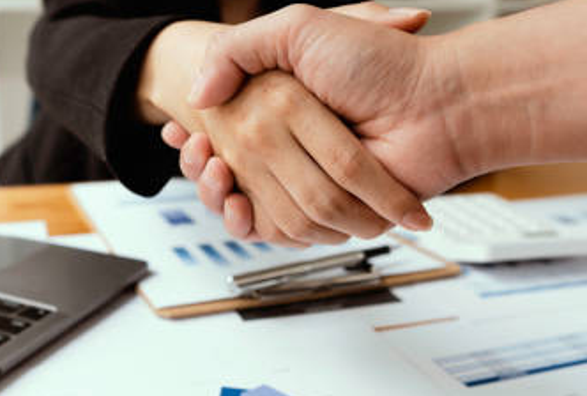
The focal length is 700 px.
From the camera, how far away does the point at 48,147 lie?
985 mm

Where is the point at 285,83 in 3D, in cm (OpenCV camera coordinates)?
(-1, -8, 51)

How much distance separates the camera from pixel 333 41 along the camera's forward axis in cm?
48

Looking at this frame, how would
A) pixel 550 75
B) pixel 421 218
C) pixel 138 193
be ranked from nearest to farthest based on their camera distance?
1. pixel 550 75
2. pixel 421 218
3. pixel 138 193

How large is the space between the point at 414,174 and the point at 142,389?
23cm

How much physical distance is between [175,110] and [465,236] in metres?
0.28

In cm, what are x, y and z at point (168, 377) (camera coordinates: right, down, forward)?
(-8, 11, 42)

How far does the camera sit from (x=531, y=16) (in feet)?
1.41

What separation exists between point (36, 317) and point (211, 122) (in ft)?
0.66

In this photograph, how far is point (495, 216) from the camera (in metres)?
0.69

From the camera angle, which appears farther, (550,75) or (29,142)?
(29,142)

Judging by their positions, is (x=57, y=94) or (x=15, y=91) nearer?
(x=57, y=94)

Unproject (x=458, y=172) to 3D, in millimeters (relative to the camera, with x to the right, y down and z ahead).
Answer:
(108, -16, 485)

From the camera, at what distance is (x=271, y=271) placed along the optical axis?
0.54m

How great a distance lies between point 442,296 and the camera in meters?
0.57

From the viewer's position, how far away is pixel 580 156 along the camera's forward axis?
43 centimetres

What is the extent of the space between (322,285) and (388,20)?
0.20 metres

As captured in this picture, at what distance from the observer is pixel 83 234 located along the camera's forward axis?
66 centimetres

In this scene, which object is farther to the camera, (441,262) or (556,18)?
(441,262)

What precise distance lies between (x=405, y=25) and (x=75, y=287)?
0.30 metres

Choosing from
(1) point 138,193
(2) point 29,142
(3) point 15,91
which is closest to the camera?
(1) point 138,193

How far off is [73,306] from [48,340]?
1.6 inches

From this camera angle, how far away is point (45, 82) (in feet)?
2.43
